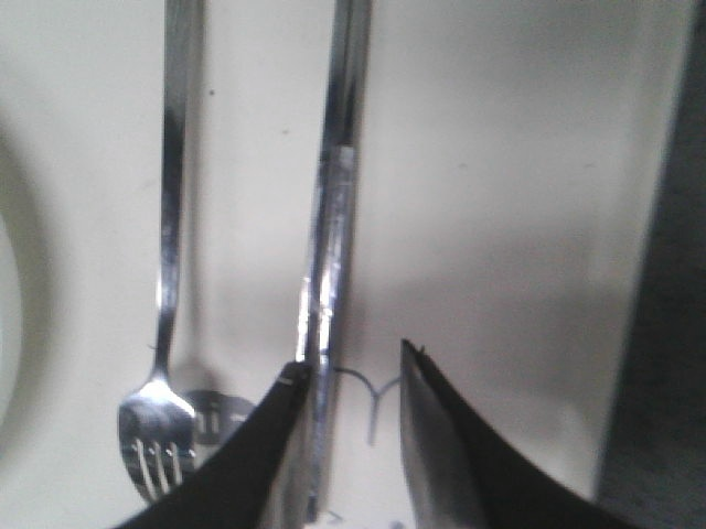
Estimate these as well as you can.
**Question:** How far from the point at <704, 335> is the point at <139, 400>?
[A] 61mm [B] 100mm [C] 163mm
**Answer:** [C]

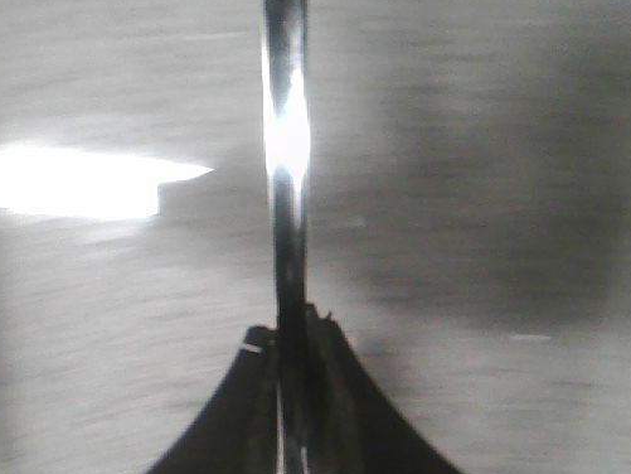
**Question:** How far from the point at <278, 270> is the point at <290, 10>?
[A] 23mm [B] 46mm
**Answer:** [B]

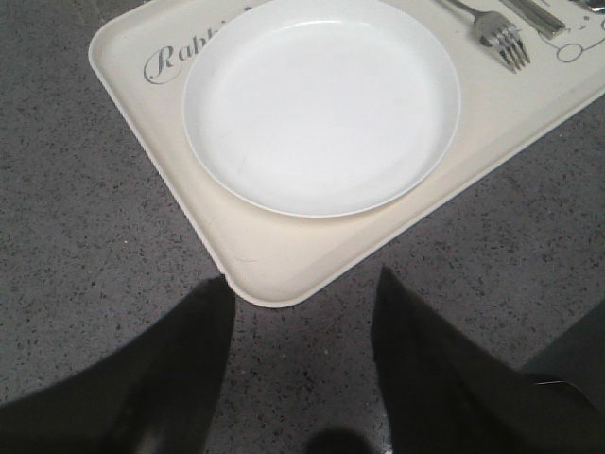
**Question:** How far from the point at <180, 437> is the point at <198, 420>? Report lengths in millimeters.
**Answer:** 10mm

